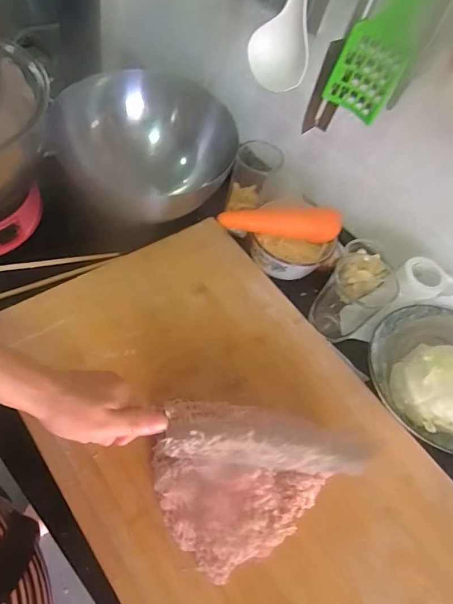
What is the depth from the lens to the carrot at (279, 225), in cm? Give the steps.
Edge pixels: (218, 216), (341, 229)
Physical size parallel to the image plane ~ 17.6 cm
Size in pixels = sqrt((341 - 218)**2 + (229 - 216)**2) = 124 px
Focal length ~ 430 px
Distance = focal length * physical size / size in pixels = 430 * 17.6 / 124 = 61.0 cm
